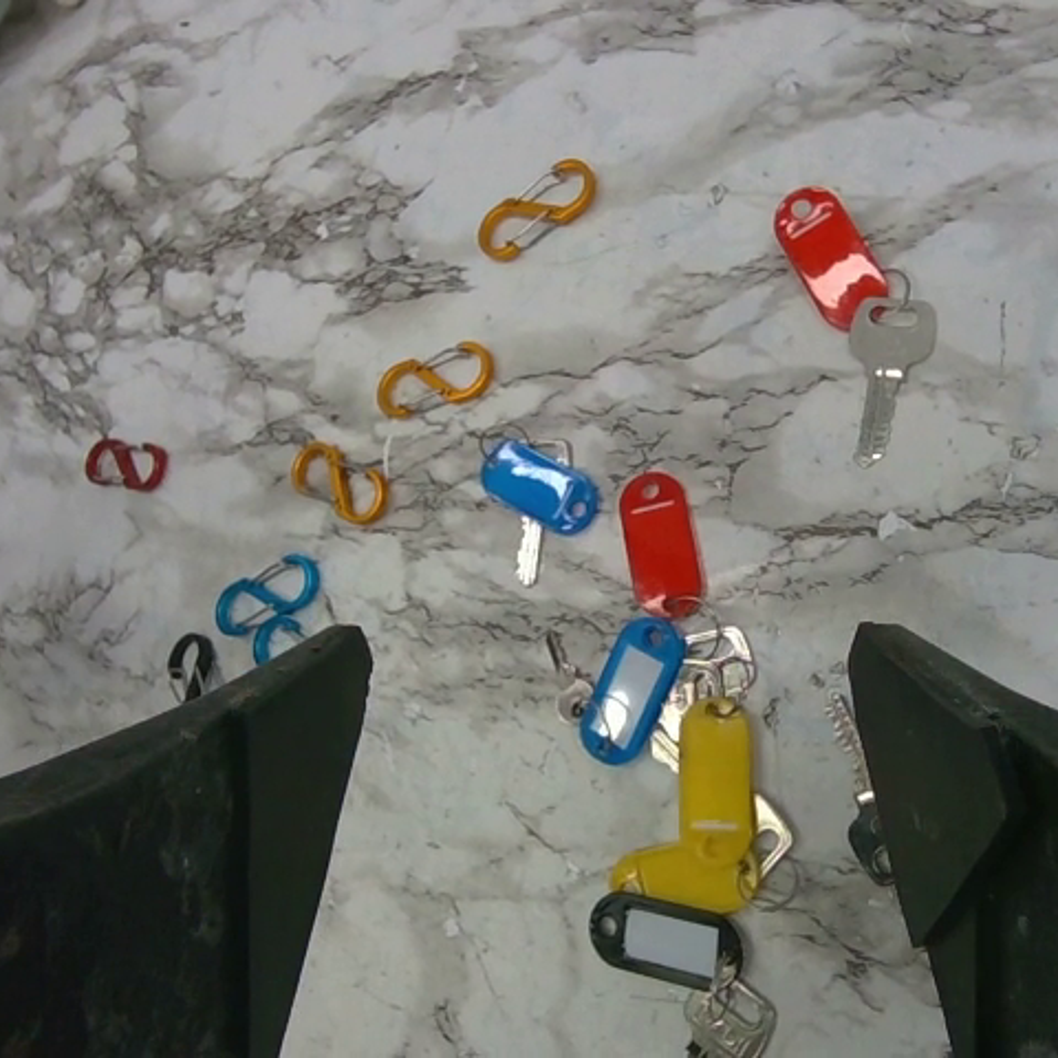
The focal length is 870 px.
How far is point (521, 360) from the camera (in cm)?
32.1
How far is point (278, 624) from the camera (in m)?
0.342
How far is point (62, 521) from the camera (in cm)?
41.2
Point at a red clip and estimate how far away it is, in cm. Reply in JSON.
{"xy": [106, 446], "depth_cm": 40.9}
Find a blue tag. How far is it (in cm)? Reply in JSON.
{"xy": [646, 660], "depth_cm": 27.0}
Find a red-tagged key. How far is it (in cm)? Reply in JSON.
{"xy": [827, 252], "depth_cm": 27.0}
